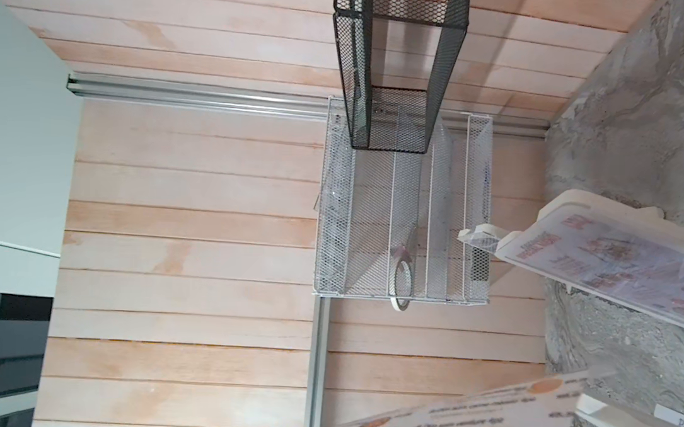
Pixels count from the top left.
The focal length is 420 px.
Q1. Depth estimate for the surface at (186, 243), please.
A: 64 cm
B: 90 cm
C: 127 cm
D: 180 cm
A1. B

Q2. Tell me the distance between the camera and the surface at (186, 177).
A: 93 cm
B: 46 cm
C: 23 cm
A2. A

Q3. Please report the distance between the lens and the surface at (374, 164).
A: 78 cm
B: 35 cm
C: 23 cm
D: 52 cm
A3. A

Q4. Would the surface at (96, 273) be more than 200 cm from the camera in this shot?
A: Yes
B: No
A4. B

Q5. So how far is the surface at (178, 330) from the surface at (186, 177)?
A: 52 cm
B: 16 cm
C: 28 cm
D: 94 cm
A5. C

